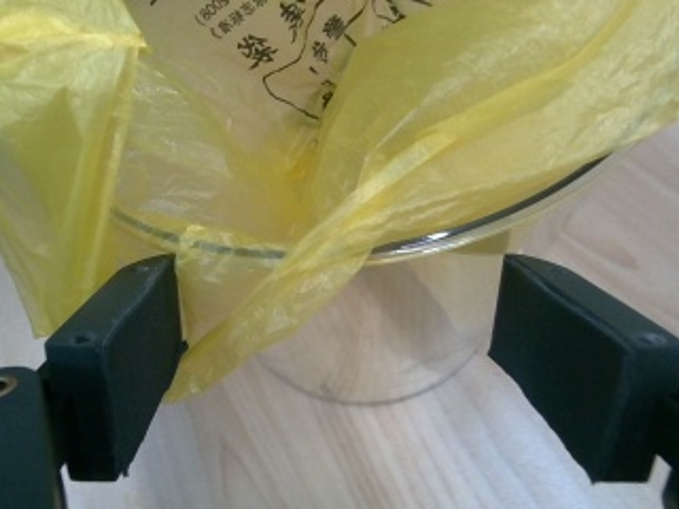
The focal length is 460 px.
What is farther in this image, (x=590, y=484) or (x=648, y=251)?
(x=648, y=251)

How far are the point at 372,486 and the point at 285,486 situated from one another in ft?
0.130

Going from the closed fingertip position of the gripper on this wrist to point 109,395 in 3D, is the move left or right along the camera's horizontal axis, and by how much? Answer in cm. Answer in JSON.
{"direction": "left", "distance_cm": 3.1}

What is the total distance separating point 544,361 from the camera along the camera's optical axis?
0.082 metres

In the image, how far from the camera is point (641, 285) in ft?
0.793

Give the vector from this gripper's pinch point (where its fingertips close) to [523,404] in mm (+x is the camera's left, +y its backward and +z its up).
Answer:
(-85, -106, -60)

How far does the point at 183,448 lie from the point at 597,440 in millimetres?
203

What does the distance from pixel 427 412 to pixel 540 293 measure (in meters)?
0.153

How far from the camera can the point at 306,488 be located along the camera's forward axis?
0.208 m

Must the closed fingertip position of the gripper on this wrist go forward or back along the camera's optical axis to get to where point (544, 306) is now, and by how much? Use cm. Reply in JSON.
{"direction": "back", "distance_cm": 3.1}

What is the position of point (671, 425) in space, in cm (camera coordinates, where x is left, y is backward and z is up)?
(-4.4, -6.5, -2.3)

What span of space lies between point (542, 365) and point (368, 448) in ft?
0.496

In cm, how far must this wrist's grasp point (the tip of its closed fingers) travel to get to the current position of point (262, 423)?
14.0

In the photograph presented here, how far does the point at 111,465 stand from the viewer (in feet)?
0.211

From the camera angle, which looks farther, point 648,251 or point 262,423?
point 648,251

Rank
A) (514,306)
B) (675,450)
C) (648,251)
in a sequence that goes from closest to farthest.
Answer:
1. (675,450)
2. (514,306)
3. (648,251)

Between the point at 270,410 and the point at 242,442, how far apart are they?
0.020m

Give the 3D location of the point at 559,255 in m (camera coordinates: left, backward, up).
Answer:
(-0.116, -0.254, -0.001)

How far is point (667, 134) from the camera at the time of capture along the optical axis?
0.287 metres

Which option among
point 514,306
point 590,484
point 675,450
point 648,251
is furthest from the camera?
point 648,251

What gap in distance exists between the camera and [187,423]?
228 mm

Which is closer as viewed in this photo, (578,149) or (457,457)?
(578,149)

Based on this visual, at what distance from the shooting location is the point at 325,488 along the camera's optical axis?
0.208m

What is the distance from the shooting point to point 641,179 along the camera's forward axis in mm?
273

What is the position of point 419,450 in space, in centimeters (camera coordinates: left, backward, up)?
(-3.6, -21.2, -8.9)

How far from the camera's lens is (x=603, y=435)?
6.9cm
